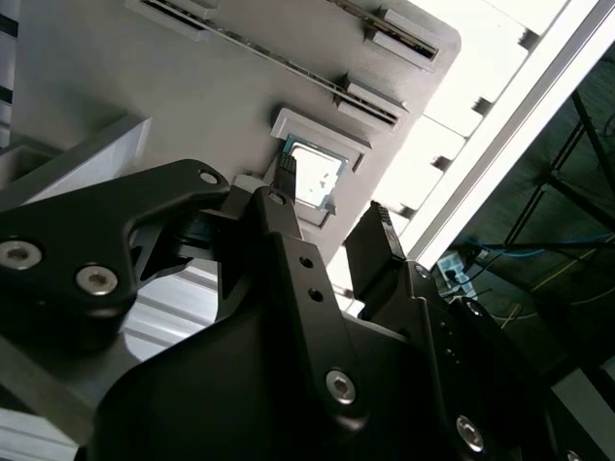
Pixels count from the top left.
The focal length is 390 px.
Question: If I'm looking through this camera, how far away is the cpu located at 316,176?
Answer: 22.9 cm

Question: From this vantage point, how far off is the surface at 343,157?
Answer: 22.6 cm

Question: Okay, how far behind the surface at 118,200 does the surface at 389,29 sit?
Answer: 9.6 cm

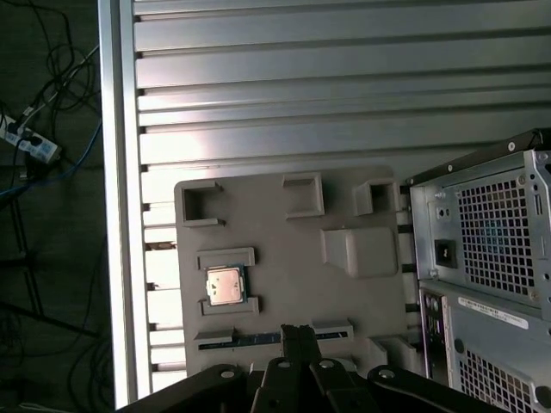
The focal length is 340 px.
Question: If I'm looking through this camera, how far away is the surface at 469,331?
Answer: 25.1 cm

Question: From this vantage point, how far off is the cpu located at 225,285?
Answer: 32.0 cm

